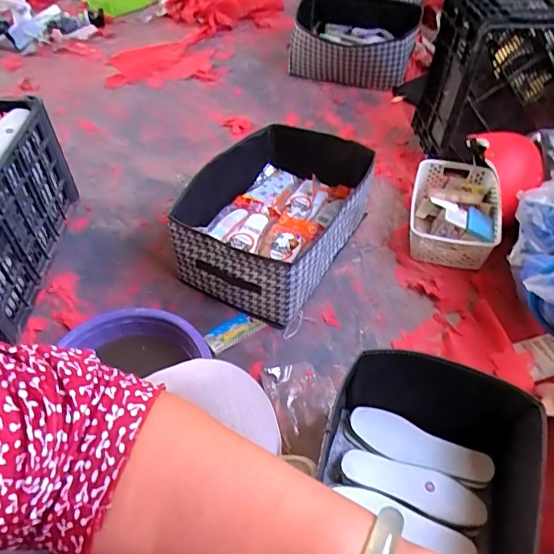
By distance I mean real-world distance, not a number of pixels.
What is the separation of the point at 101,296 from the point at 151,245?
17.1 centimetres

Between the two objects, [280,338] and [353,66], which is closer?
[280,338]

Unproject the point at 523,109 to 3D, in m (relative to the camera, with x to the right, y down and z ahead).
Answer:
(0.618, -0.419, 1.155)

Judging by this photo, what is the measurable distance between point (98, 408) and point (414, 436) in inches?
26.00

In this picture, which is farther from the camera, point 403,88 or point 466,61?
point 403,88

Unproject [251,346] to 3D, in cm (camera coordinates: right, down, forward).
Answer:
(-5.0, 13.8, 91.9)

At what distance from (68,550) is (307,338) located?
0.708 meters

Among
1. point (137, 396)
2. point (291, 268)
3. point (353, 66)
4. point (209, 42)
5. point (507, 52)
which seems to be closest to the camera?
point (137, 396)

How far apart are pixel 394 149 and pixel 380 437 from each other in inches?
34.99

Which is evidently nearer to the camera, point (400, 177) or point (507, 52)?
point (507, 52)

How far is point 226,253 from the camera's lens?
2.897 feet

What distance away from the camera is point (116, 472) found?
25.2cm

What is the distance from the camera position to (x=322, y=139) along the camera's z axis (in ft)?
3.590

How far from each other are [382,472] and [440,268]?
51.6 centimetres

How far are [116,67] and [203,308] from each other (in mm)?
1279

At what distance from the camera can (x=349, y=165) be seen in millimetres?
1116

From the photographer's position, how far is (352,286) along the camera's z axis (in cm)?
103.3

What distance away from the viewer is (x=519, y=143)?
1.041m

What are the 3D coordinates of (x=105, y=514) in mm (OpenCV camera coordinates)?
(-92, 128, 248)

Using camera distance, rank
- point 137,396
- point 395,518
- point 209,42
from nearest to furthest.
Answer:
point 395,518
point 137,396
point 209,42

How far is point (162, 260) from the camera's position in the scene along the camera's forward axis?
1109 millimetres

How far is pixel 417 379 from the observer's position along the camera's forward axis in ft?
2.310

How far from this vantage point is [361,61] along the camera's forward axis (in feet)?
4.939
